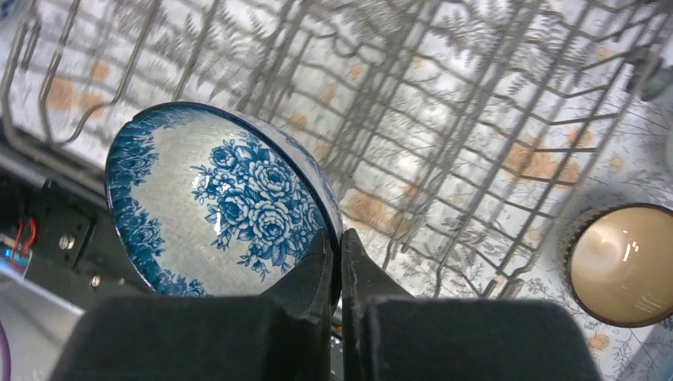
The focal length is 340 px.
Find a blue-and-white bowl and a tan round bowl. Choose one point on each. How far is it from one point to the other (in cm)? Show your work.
Blue-and-white bowl: at (223, 200), depth ≈ 18.9 cm
Tan round bowl: at (617, 246), depth ≈ 33.9 cm
Offset in the image plane ≈ 34.5 cm
Depth offset = 33.9 - 18.9 = 15.0 cm
Total distance = √(offset in the image plane² + depth offset²) = √(34.5² + 15.0²) = 37.6 cm
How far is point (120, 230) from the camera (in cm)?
16.6
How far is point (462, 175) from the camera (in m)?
0.352
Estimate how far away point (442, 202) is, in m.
0.357
